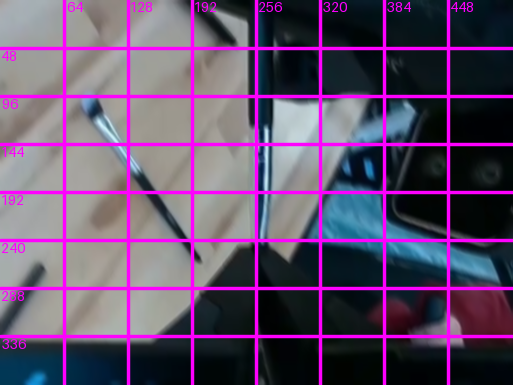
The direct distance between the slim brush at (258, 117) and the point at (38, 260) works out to 0.154 m.
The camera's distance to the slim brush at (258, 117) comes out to 0.092 m.
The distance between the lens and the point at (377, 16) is 0.087 m.
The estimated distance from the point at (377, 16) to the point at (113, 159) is 0.166 m.
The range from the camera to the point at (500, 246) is 0.115 m.
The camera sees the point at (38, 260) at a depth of 0.184 m.
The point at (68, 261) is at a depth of 0.199 m.
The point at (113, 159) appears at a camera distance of 0.211 m.
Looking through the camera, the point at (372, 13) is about 0.086 m away.
